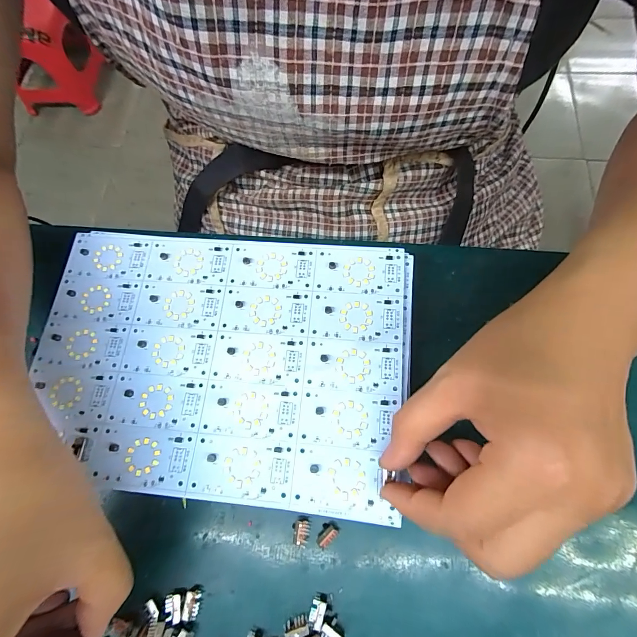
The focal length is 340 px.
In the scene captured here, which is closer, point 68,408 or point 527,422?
point 527,422

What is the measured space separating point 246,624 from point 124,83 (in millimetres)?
1711

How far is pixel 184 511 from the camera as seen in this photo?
215 millimetres

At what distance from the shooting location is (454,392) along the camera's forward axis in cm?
15.7

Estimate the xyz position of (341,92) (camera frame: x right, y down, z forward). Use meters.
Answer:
(0.012, -0.113, 0.171)

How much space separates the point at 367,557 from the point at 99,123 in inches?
61.69

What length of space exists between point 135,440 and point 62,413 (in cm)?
5.1

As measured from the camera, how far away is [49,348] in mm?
227

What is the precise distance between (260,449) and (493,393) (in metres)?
0.13

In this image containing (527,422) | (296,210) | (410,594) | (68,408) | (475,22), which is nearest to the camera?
(527,422)

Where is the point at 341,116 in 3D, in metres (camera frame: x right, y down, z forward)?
(0.012, -0.106, 0.179)

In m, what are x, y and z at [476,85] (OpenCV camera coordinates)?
(0.077, -0.113, 0.167)

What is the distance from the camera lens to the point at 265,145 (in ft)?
0.70

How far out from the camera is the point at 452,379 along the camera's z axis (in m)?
0.16

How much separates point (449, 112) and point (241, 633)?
11.99 inches

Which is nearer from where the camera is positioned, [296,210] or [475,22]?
[475,22]

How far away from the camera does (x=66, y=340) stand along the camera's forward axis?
231mm

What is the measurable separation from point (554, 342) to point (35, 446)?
0.771 ft

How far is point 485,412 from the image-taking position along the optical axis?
14.2cm

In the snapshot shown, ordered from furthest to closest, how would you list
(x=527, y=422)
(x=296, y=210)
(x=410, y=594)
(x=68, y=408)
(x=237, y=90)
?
1. (x=296, y=210)
2. (x=68, y=408)
3. (x=410, y=594)
4. (x=237, y=90)
5. (x=527, y=422)

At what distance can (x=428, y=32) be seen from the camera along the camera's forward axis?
0.15 meters

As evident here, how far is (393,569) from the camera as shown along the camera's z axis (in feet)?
0.65

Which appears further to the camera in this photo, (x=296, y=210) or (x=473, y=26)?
(x=296, y=210)
